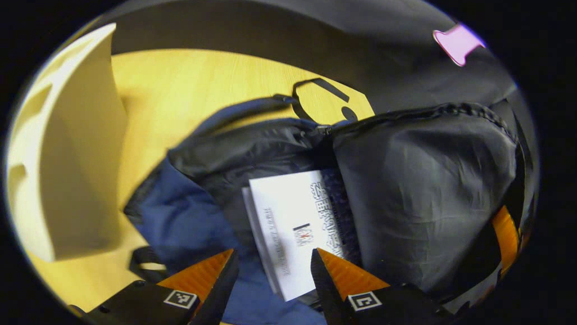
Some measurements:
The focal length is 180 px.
distance from camera to the wooden table at column 182, row 82 (metres)	0.24
the surface at column 269, row 77 depth (from camera) (metres)	0.34
more distant of the surface at column 199, row 157 / the surface at column 339, row 75	surface at column 339, row 75
